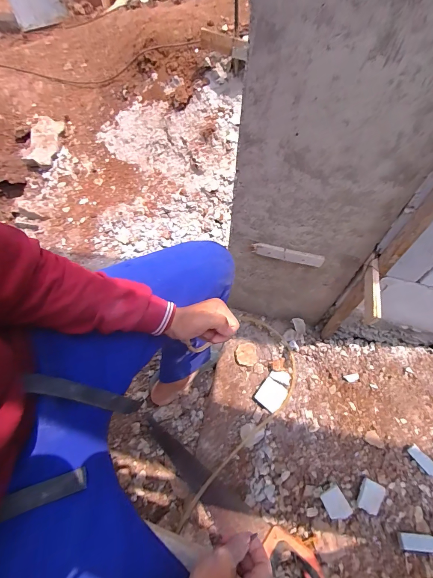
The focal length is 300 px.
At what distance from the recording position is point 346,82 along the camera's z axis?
35.8cm

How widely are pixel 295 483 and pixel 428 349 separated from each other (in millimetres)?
522

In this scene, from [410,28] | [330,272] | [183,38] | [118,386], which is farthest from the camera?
[183,38]

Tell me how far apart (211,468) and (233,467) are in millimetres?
56

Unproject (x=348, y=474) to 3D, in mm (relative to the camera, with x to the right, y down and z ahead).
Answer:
(319, 435, 772)

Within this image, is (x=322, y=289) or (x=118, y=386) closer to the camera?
(x=118, y=386)

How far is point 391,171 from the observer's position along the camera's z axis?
1.490 feet

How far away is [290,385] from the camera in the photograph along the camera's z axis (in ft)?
2.96

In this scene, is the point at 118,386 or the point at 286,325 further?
the point at 286,325

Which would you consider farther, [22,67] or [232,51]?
[22,67]

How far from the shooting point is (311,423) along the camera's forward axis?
2.794 feet

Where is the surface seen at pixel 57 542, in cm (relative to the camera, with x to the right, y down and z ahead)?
(-18.5, 29.1, 40.1)

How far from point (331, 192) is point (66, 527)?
605mm

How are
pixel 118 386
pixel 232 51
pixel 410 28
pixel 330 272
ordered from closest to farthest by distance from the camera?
pixel 410 28 → pixel 118 386 → pixel 330 272 → pixel 232 51

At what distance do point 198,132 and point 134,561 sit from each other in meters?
1.17

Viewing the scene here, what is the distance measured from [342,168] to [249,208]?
197mm

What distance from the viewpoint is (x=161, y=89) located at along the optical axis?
1.14 m

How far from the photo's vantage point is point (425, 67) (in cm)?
32.2

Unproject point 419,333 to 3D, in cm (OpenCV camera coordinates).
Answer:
(57.4, 11.8, 85.4)

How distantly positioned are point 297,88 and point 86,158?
114.1 cm

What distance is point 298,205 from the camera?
1.849 feet

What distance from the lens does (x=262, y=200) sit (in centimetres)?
57.6

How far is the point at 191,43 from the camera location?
1.07 metres
